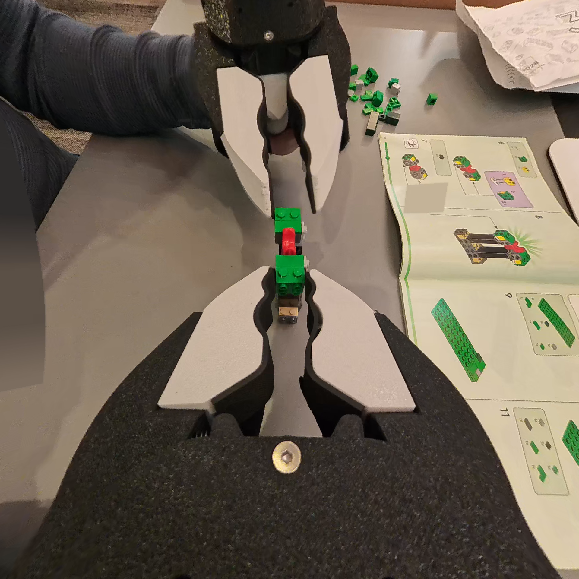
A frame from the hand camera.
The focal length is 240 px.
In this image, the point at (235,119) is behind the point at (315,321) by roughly 5 centimeters.
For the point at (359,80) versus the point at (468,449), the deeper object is the point at (359,80).
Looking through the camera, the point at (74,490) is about 5 centimeters away.
